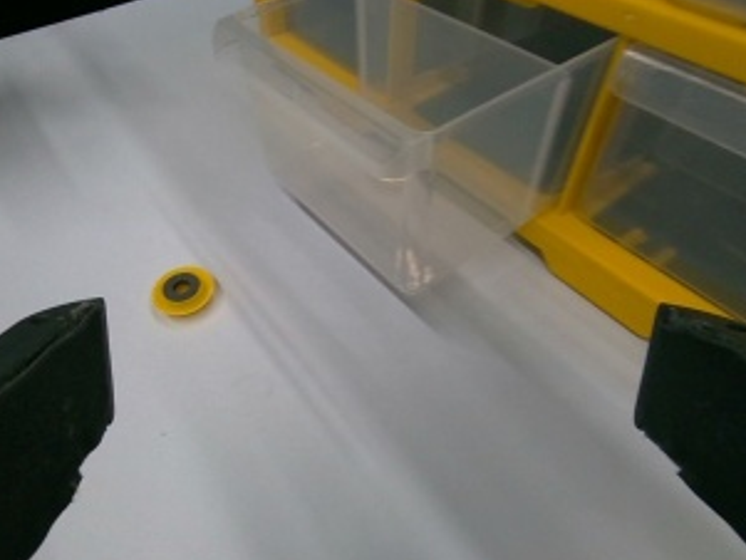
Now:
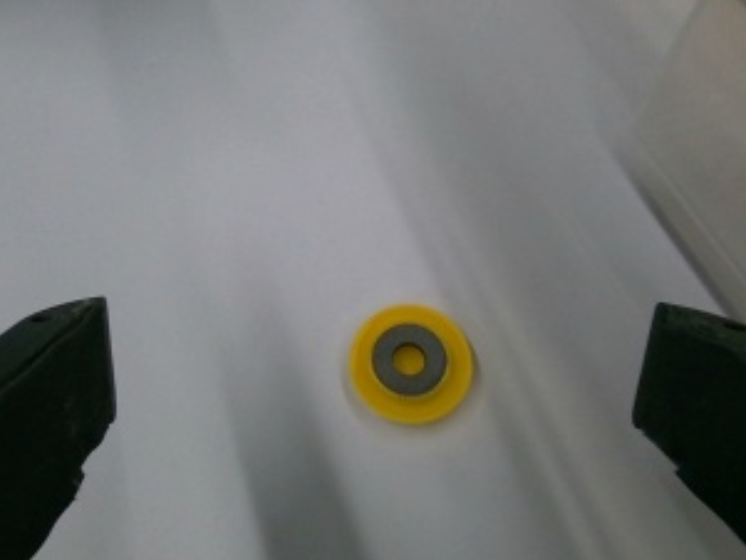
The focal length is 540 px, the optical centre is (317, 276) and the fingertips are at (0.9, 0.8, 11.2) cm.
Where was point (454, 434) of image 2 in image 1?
[209, 316]
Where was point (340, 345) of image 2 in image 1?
[147, 293]
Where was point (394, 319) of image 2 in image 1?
[173, 273]
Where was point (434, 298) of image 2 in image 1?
[194, 261]
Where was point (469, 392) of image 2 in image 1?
[213, 296]
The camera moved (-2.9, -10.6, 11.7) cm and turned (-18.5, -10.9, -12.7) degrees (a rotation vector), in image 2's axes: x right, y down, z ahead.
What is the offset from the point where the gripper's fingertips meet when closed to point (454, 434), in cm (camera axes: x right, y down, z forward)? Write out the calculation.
Match in image 1: (209, 316)
Lens distortion: small
Corrected for the turn = (209, 316) rotated by (18.5, 10.9, 12.7) degrees = (325, 127)
Disparity in y = 127 - 434 = -307 px
Pixels from centre = 127 - 276 = -149 px
Depth = (focal length * move down - pixels from centre * move ahead) / disparity = (540 * (-10.6) - (-149) * 11.7) / (-307) = (-5724 - (-1743.3)) / (-307) = -3980.7 / (-307) = 13.0 cm
Right of the camera = (x - centre x) * depth / focal length = (454 - 317) * 13.0 / 540 = 3.3 cm
Down from the camera = (y - centre y) * depth / focal length = (434 - 276) * 13.0 / 540 = 3.8 cm
Offset = (right, down, depth) - fingertips = (3.3, 3.8, 13.0) - (0.9, 0.8, 11.2) = (2.4, 3.0, 1.8) cm
Between the fingers? no
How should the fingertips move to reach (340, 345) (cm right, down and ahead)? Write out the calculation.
Match in image 1: (147, 293)
Lens distortion: small
Corrected for the turn = (147, 293) rotated by (18.5, 10.9, 12.7) degrees = (269, 90)
Disparity in y = 90 - 345 = -255 px
Pixels from centre = 90 - 276 = -186 px
Depth = (focal length * move down - pixels from centre * move ahead) / disparity = (540 * (-10.6) - (-186) * 11.7) / (-255) = (-5724 - (-2176.2)) / (-255) = -3547.8 / (-255) = 13.9 cm
Right of the camera = (x - centre x) * depth / focal length = (340 - 317) * 13.9 / 540 = 0.6 cm
Down from the camera = (y - centre y) * depth / focal length = (345 - 276) * 13.9 / 540 = 1.8 cm
Offset = (right, down, depth) - fingertips = (0.6, 1.8, 13.9) - (0.9, 0.8, 11.2) = (-0.3, 1.0, 2.7) cm
Between the fingers? no
